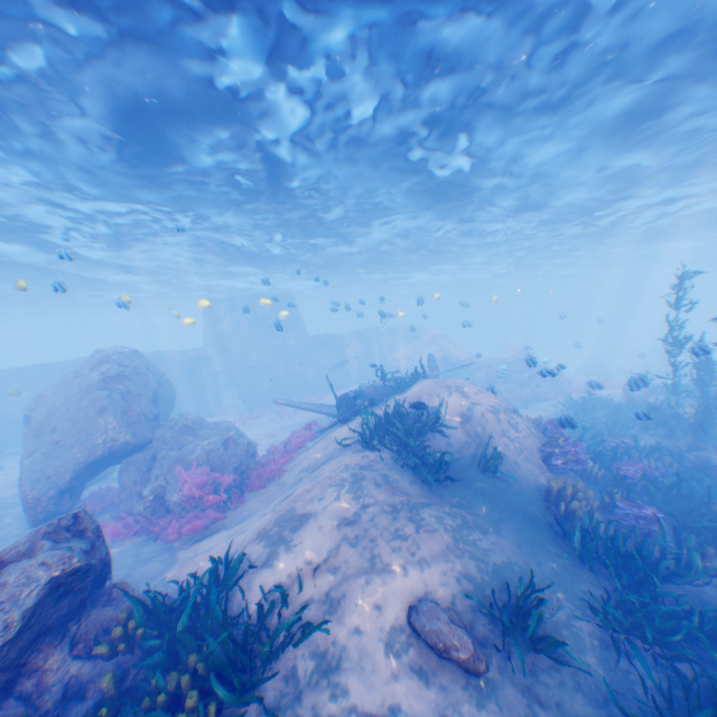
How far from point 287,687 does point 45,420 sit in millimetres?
14501

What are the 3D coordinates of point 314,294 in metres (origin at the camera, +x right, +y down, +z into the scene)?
(-6.35, -9.24, 51.44)

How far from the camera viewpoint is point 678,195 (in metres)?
21.9

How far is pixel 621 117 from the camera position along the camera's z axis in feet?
42.6

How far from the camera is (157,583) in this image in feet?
27.5

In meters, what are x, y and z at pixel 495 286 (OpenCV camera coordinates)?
(22.72, -11.96, 59.34)

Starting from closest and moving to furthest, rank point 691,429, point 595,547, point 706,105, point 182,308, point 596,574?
point 596,574 → point 595,547 → point 706,105 → point 691,429 → point 182,308

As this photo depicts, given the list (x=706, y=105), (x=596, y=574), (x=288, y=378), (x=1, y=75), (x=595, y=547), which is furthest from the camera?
(x=288, y=378)

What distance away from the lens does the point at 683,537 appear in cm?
833

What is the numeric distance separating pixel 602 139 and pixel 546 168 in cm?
249

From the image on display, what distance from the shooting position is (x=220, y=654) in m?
5.16

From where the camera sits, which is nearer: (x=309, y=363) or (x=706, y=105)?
(x=706, y=105)

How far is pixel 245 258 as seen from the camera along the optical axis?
28.5 metres

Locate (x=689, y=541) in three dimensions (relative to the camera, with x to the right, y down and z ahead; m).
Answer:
(6.76, 3.74, 7.32)

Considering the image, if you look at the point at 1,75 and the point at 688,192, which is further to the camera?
the point at 688,192

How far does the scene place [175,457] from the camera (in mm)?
12523

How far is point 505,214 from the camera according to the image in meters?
22.9

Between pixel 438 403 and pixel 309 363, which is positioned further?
pixel 309 363

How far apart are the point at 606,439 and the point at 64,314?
64606 millimetres

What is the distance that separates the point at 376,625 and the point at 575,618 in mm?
3517

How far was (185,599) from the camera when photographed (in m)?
6.61

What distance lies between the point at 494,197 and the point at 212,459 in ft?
63.0

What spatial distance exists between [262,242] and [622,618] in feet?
81.9
